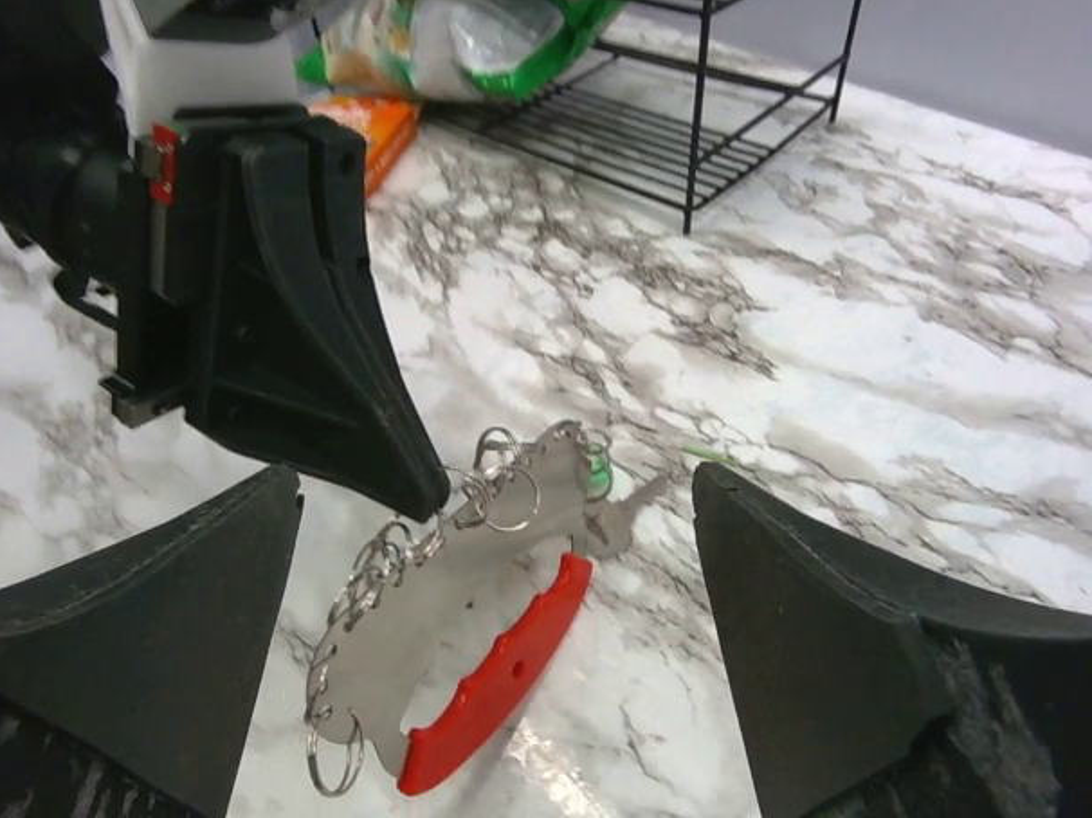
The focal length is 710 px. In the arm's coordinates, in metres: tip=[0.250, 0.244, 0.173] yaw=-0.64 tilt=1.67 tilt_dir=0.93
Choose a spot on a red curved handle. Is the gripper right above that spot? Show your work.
Red curved handle: pixel (489, 692)
Spot straight below the gripper: (540, 754)
Gap right in the picture ≈ -0.015 m
Gap up in the picture ≈ 0.009 m
Picture right, in the arm's axes = (cos(yaw), sin(yaw)) = (cos(-0.64), sin(-0.64)) = (0.802, -0.597)
Picture up, in the arm's axes = (-sin(yaw), cos(yaw)) = (0.597, 0.802)
Move = gap right * picture right + gap up * picture up = -0.015 * (0.802, -0.597) + 0.009 * (0.597, 0.802) = (-0.007, 0.016) m
Target = tip + move = (0.250, 0.244) + (-0.007, 0.016) = (0.243, 0.260) m
Distance to move = sqrt((-0.007)^2 + 0.016^2) = 0.017 m
Lined up (within 0.02 m)? 0.017 < 0.02, so yes
